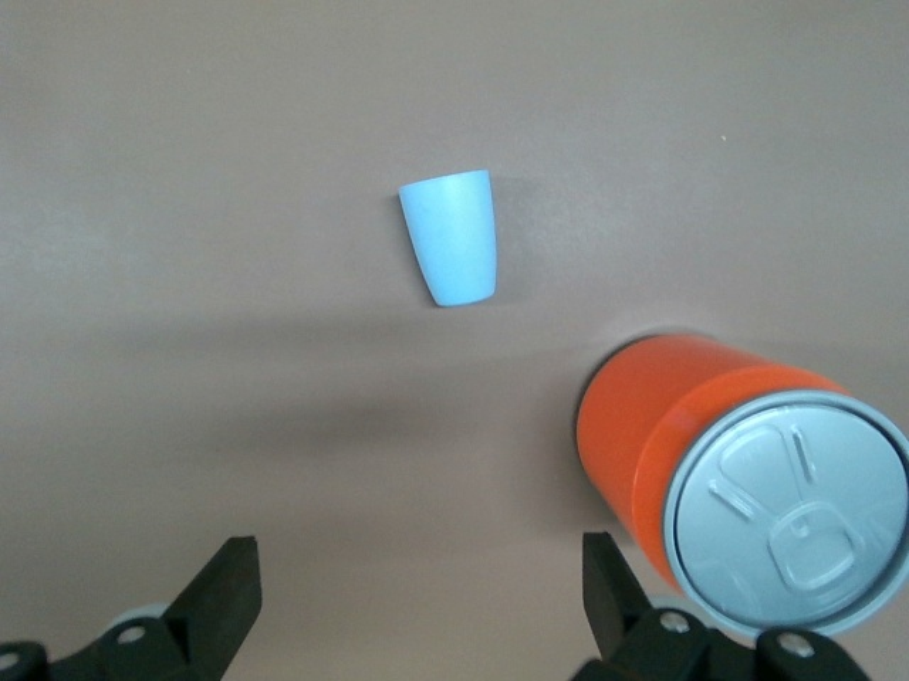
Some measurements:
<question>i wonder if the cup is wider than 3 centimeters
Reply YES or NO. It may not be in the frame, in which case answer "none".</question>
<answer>YES</answer>
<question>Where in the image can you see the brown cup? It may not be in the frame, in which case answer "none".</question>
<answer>none</answer>
